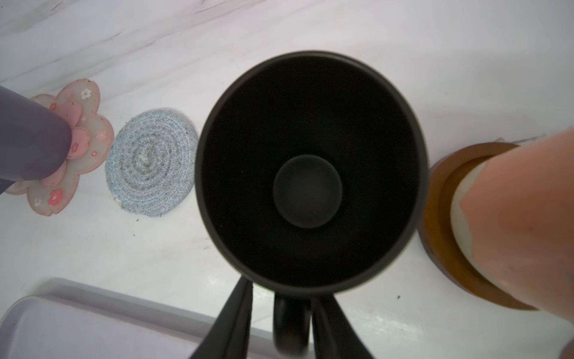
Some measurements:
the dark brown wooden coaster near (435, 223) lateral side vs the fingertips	right
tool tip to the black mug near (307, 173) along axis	8.4 cm
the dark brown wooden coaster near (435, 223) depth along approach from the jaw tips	5.7 cm
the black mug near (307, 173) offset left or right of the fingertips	2.1 cm right
